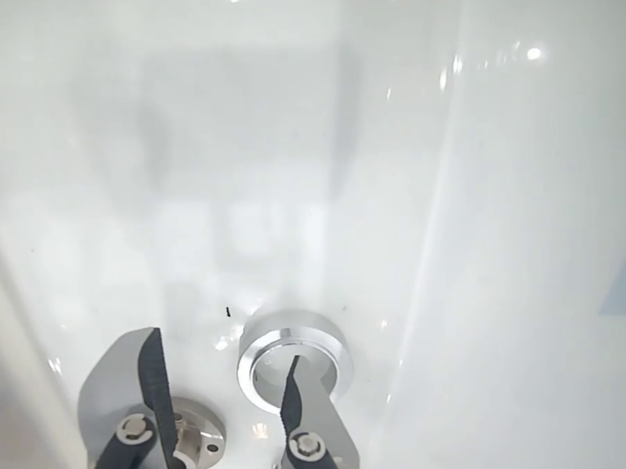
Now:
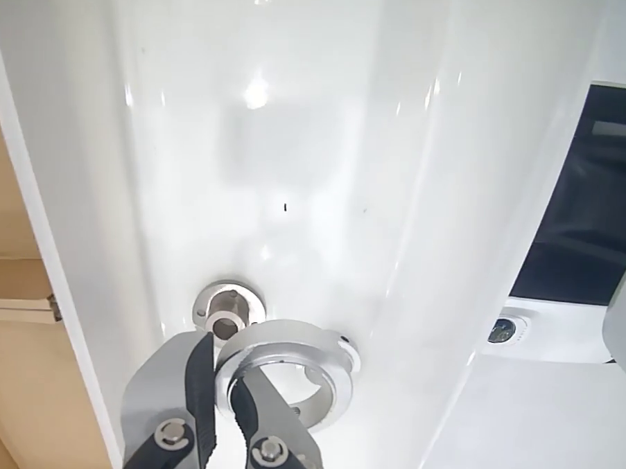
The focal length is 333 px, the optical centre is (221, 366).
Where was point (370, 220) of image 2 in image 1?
[354, 319]
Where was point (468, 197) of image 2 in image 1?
[499, 281]
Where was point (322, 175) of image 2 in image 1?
[276, 267]
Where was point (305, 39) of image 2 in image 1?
[219, 67]
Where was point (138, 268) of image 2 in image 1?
[52, 386]
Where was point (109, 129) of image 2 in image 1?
out of view
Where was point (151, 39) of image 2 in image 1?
out of view
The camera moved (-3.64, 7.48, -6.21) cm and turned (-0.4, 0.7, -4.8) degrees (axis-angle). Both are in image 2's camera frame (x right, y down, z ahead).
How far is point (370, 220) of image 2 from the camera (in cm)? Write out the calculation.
In image 1: (354, 319)
Lens distortion: small
With the camera's turn undone = (354, 319) rotated by (0.4, -0.7, 4.8) degrees = (353, 328)
Shift in y = 328 - 220 = 108 px
Pixels from centre = 328 - 366 = -38 px
Depth = (focal length × move down - pixels from centre × move ahead) / shift = (333 × 7.48 - (-38) × (-6.21)) / 108 = (2490.84 - 235.98) / 108 = 2254.86 / 108 = 20.9 cm
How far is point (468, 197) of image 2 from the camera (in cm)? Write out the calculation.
In image 1: (499, 281)
Lens distortion: too large to triangulate
Estimated depth ≈ 18.7 cm
